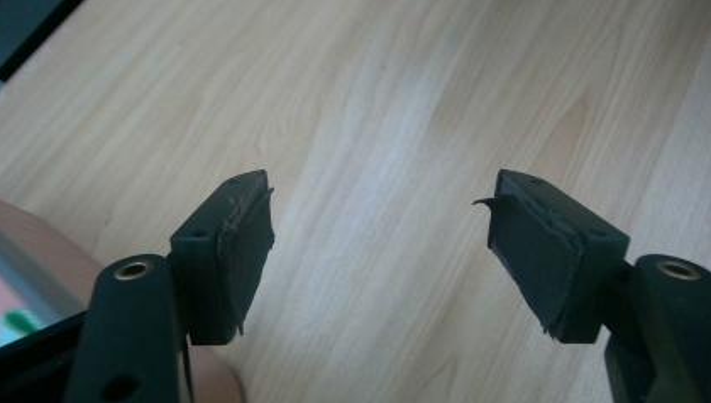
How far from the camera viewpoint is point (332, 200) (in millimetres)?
202

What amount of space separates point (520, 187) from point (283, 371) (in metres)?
0.138

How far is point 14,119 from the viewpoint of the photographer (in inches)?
13.02

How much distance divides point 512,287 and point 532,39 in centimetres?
14.3

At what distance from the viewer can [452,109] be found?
20.5 cm

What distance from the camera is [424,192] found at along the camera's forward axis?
0.189 meters

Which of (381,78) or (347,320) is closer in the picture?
(347,320)

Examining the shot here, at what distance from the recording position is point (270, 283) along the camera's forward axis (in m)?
0.193

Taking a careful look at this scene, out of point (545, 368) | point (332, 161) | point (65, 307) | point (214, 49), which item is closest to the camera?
point (65, 307)

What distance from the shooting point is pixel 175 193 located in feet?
0.783

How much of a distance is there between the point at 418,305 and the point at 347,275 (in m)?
0.038

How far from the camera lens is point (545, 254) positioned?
8.1 centimetres

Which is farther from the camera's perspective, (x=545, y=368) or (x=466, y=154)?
(x=466, y=154)

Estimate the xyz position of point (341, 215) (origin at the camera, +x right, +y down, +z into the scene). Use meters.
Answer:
(-0.008, 0.008, 0.198)

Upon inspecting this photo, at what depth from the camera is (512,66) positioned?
8.11 inches

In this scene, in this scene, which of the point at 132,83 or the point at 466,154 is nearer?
the point at 466,154

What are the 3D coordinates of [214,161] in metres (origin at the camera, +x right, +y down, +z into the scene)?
(-0.093, -0.026, 0.241)

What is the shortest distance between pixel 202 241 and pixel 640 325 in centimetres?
8.0

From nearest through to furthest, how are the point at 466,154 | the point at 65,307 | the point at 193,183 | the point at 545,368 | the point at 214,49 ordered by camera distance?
the point at 65,307, the point at 545,368, the point at 466,154, the point at 193,183, the point at 214,49

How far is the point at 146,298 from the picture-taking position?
2.56 inches

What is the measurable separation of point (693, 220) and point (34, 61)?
52.9 cm

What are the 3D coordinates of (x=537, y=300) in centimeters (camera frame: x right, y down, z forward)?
(4.2, 2.3, 8.5)
